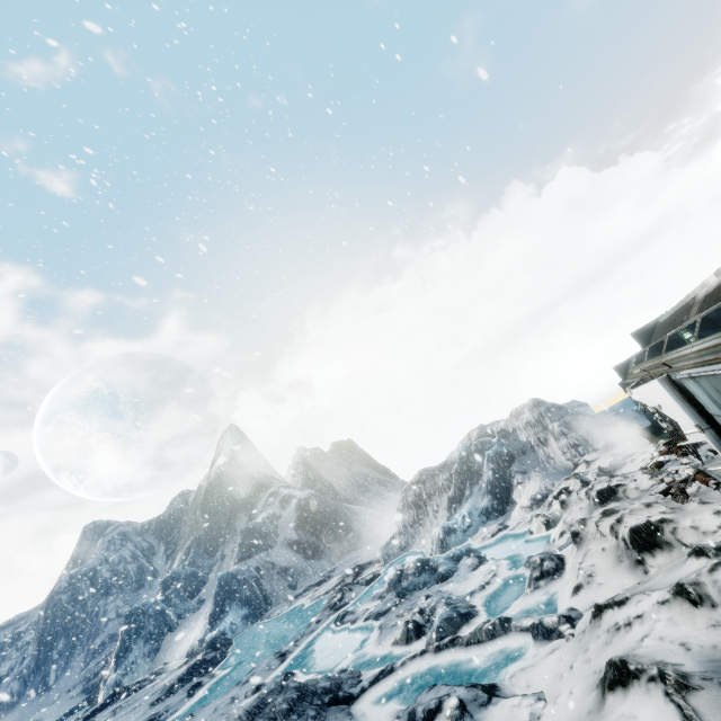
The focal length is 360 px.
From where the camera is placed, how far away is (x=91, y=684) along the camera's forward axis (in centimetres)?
5381

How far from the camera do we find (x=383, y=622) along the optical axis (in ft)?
52.7

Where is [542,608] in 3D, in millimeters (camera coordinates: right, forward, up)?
(5354, 10609, -7311)

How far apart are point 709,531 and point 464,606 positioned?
779 cm

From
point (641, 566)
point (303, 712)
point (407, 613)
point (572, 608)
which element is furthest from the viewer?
point (407, 613)

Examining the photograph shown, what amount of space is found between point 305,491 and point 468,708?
190 feet

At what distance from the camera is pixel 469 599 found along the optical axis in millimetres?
13508

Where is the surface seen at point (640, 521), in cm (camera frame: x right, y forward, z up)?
(717, 923, -411)

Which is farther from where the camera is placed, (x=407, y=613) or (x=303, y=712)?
(x=407, y=613)

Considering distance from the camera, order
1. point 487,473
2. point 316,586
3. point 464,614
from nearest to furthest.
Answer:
point 464,614 < point 487,473 < point 316,586

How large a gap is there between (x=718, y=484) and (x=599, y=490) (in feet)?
15.2

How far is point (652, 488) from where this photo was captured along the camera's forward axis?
12.1m

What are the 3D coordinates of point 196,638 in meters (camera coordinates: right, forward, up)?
(-17.75, 39.03, -30.07)

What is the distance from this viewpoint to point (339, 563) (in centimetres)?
4366

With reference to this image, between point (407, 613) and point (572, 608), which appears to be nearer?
point (572, 608)

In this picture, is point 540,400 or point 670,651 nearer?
point 670,651

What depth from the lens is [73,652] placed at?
68375 mm

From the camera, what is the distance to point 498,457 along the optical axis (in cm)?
2723

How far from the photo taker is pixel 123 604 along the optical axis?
243 ft

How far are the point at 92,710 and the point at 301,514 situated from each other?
90.6ft

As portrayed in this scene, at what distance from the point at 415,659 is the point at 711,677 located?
30.1ft

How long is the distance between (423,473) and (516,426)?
1015cm

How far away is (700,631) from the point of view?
16.9 ft
